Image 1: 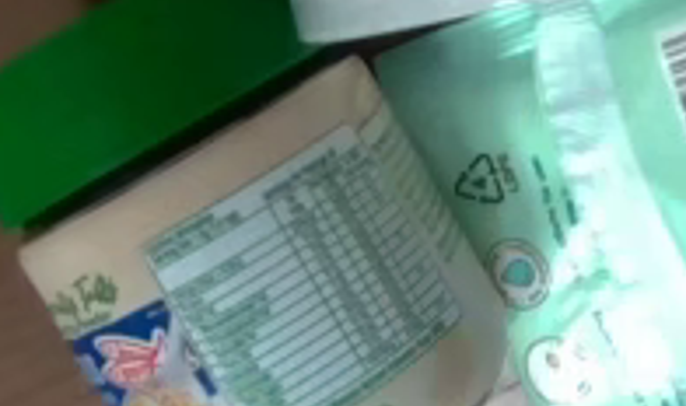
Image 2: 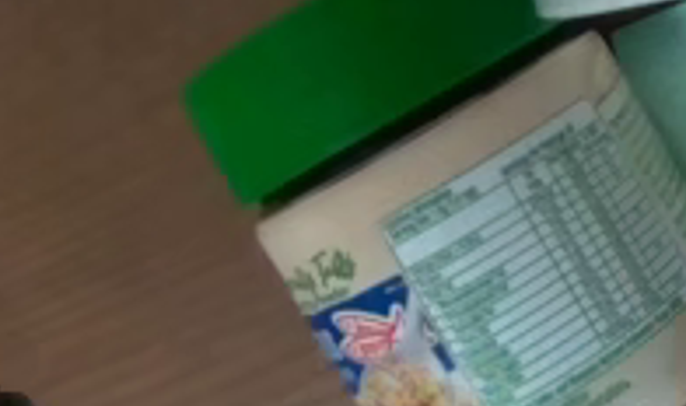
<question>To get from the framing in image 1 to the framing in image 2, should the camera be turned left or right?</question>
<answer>left</answer>
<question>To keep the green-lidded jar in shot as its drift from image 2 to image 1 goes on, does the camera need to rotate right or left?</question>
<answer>left</answer>
